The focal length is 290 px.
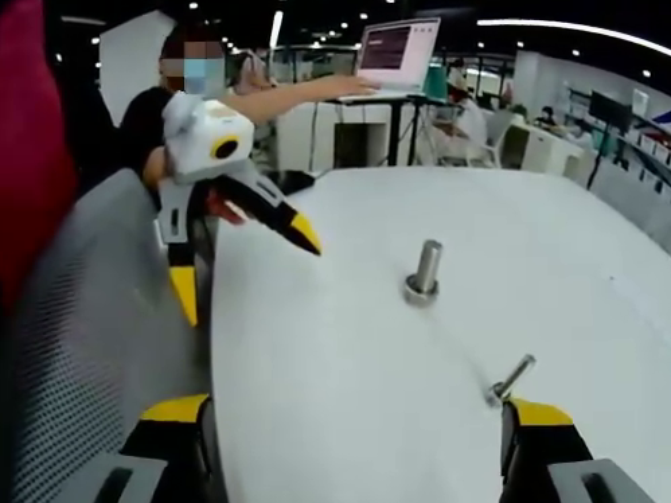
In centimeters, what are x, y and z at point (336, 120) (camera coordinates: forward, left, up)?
(188.4, -0.3, 93.3)

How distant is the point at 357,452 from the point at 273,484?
0.204ft

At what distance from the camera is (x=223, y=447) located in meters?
0.157

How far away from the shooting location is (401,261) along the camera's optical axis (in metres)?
0.338

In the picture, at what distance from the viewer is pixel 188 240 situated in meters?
0.228

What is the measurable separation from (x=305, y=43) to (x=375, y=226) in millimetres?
4566

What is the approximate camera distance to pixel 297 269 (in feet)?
1.060

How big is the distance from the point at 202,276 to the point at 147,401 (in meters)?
0.177

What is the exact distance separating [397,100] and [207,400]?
30.15 inches

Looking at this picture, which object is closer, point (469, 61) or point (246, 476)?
point (246, 476)

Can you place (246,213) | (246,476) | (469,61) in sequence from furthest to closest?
(469,61), (246,213), (246,476)

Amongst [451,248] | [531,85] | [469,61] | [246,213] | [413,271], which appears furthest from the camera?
[469,61]

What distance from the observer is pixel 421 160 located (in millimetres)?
2090

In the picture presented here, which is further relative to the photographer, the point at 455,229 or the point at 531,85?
the point at 531,85

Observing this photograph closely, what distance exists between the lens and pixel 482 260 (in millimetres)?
345

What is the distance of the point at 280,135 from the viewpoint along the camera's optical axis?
2036 millimetres

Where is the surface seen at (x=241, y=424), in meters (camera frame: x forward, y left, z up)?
(0.174, 0.071, -0.125)

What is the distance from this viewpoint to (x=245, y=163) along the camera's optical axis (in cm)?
26.0

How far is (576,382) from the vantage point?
0.600ft

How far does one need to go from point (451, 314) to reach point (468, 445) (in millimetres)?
136

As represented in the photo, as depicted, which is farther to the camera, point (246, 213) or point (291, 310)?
point (246, 213)

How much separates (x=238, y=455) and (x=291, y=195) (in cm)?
41.6

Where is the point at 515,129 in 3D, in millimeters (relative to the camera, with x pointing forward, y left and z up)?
(2821, -2199, 1583)
